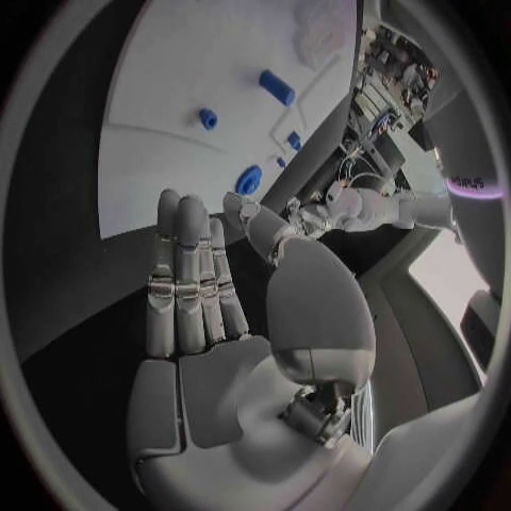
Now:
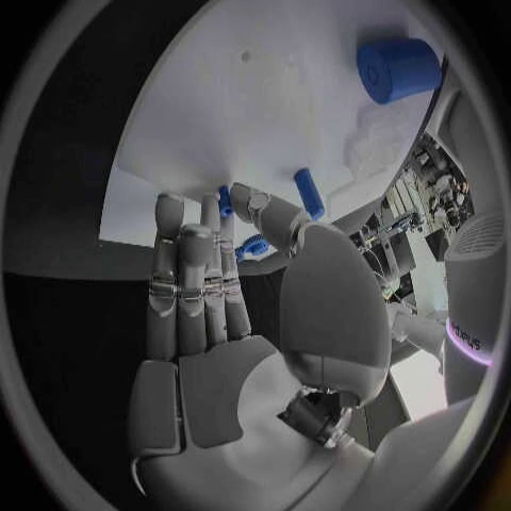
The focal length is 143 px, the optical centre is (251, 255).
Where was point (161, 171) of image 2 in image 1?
[145, 118]
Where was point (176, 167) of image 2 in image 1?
[157, 109]
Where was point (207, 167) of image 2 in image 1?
[184, 100]
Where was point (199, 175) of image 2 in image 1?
[179, 110]
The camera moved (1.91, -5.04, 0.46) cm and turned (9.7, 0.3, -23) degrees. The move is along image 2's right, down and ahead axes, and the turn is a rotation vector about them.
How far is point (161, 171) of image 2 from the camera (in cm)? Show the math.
In image 1: (145, 118)
Lens distortion: too large to triangulate
Estimated depth: about 8.5 cm
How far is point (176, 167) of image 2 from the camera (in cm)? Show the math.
In image 1: (157, 109)
Lens distortion: too large to triangulate
Estimated depth: about 8.8 cm
